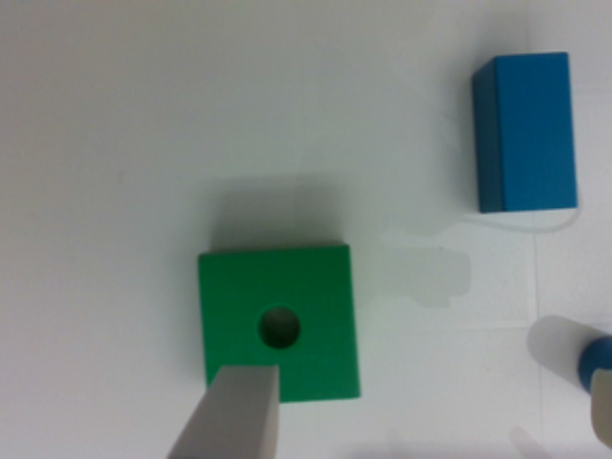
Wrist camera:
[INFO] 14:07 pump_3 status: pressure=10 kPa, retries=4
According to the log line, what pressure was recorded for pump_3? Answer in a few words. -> 10 kPa
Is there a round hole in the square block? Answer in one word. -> Yes
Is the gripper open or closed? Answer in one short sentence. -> The gripper is open.
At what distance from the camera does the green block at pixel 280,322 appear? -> 9.7in
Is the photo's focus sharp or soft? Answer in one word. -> Soft
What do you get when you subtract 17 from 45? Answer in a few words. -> 28
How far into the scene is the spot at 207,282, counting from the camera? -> 8.9in
